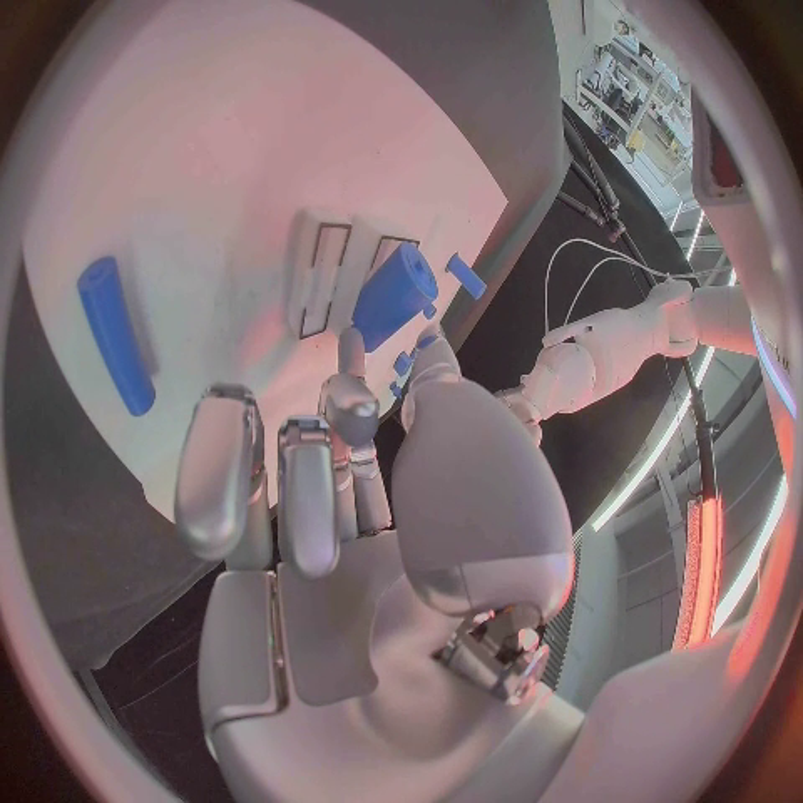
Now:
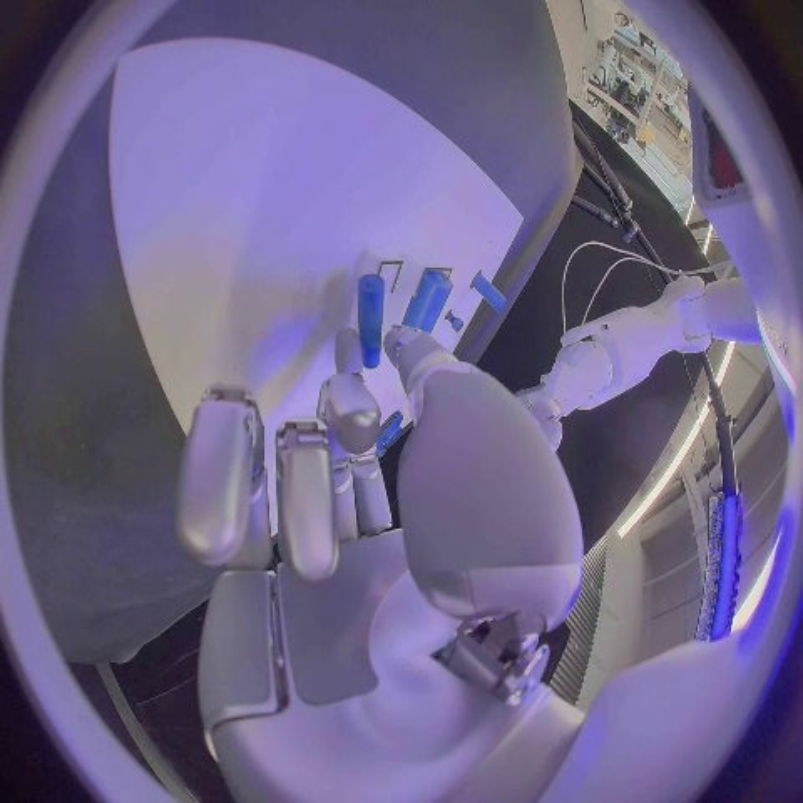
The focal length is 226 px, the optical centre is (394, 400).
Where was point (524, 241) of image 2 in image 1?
[508, 229]
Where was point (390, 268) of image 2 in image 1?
[340, 234]
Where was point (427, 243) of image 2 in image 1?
[391, 210]
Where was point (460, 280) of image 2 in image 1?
[434, 260]
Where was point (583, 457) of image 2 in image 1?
[559, 454]
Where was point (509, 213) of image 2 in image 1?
[493, 193]
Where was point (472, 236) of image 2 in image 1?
[449, 211]
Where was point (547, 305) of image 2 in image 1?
[529, 300]
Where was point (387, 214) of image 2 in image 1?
[335, 167]
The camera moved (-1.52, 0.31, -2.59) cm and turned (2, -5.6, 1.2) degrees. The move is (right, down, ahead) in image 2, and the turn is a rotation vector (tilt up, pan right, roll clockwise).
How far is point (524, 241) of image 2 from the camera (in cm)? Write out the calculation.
Same point in image 1: (508, 229)
Lens distortion: too large to triangulate
Estimated depth ≈ 31.5 cm
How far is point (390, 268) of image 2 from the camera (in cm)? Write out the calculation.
Same point in image 1: (340, 234)
Lens distortion: too large to triangulate
Estimated depth ≈ 12.6 cm
